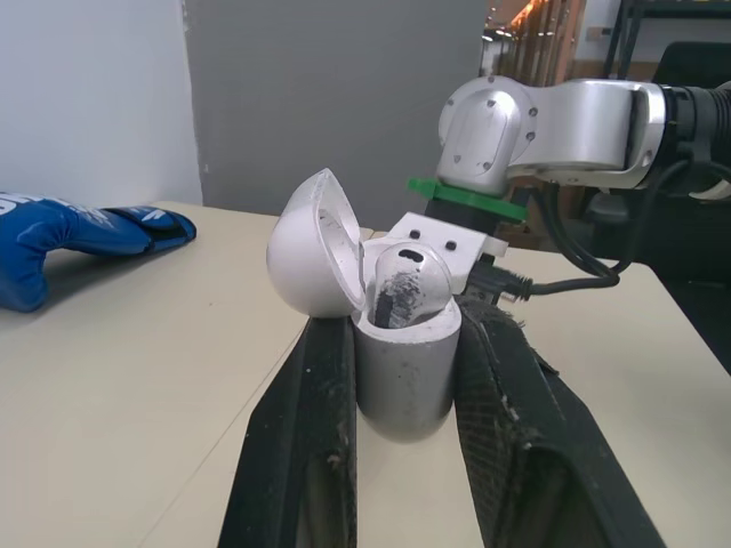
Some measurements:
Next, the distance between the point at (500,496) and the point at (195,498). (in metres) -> 0.258
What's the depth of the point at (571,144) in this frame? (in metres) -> 0.237
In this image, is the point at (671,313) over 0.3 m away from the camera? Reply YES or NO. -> YES
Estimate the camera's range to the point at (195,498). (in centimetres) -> 26.7
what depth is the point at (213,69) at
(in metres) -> 0.790
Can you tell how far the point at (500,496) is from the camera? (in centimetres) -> 6.4
